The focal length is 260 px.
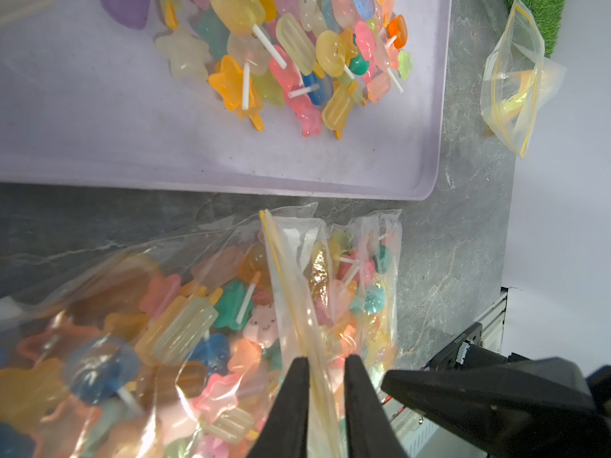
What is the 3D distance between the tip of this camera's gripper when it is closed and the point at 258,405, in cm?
5.8

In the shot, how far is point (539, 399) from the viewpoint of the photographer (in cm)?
9.1

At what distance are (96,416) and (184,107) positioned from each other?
0.389ft

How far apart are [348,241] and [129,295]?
12.4 cm

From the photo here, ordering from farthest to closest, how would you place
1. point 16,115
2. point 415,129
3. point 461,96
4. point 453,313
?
point 453,313 → point 461,96 → point 415,129 → point 16,115

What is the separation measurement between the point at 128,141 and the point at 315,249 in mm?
100

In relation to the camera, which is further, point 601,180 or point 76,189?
point 601,180

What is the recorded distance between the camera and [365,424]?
6.4cm

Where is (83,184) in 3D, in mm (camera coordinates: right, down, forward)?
(-78, -15, 95)

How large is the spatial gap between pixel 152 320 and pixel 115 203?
1.86 inches

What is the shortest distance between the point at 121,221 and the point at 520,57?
17.91 inches

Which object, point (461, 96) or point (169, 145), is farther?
point (461, 96)

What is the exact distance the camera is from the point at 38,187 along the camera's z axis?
97 mm

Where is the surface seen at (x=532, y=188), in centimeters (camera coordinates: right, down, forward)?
(48.5, -8.1, 51.8)

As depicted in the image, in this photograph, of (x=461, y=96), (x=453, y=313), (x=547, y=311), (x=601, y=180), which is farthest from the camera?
(x=547, y=311)

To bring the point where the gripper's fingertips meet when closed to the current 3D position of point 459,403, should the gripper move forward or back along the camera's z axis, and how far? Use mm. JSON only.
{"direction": "forward", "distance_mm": 25}

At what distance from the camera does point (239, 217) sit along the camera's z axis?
14.4 centimetres

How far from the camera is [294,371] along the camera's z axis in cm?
8.4

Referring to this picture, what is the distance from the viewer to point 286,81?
0.453 ft

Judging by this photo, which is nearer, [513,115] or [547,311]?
[513,115]

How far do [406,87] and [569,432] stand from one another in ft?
0.775

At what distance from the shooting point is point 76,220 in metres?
0.104

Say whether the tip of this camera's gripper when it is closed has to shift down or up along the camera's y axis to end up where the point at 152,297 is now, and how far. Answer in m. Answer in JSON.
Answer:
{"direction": "up", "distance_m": 0.023}

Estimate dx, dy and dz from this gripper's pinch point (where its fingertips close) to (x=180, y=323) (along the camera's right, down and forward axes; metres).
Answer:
(-0.058, -0.012, 0.016)

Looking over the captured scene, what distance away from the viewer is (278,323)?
0.137 meters

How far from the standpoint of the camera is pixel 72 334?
0.319 feet

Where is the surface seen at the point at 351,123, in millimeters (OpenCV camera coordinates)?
(35, -73, 188)
